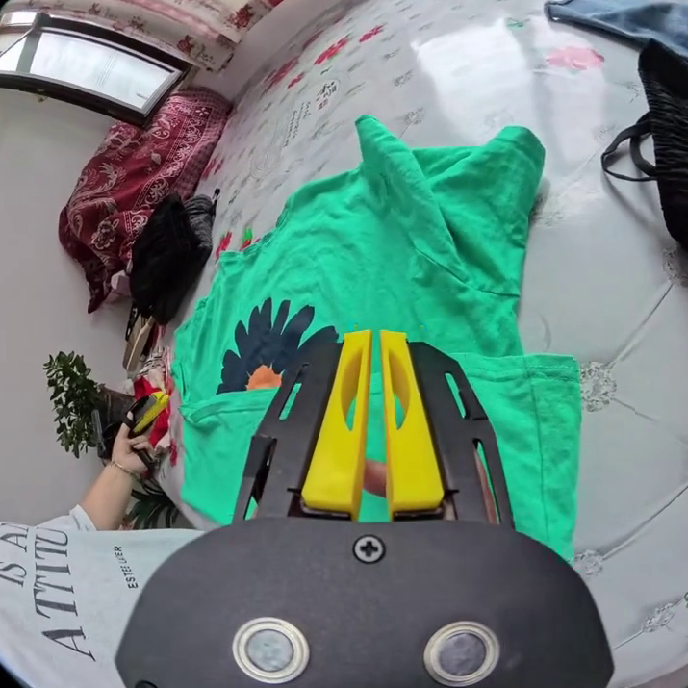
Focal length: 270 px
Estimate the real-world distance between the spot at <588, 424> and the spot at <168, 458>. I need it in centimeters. 98 centimeters.
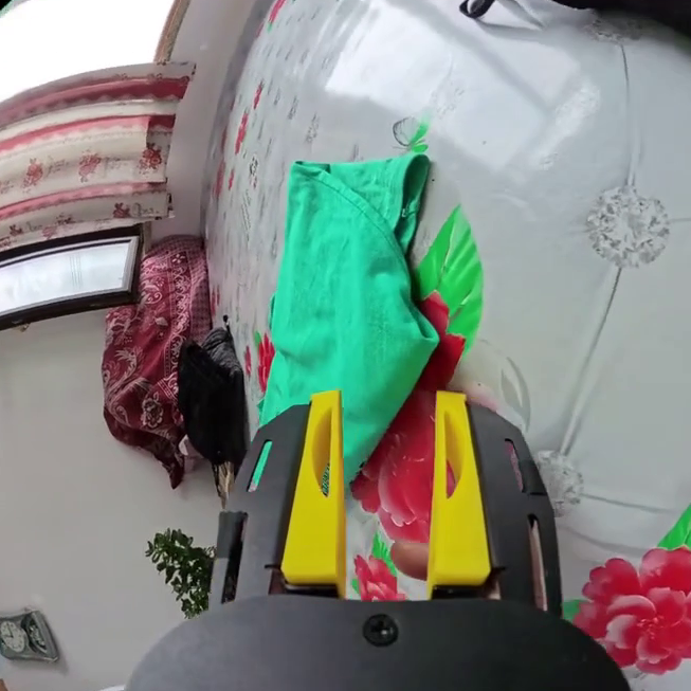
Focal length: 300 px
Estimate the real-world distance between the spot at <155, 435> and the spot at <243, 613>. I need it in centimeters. 188 centimeters.
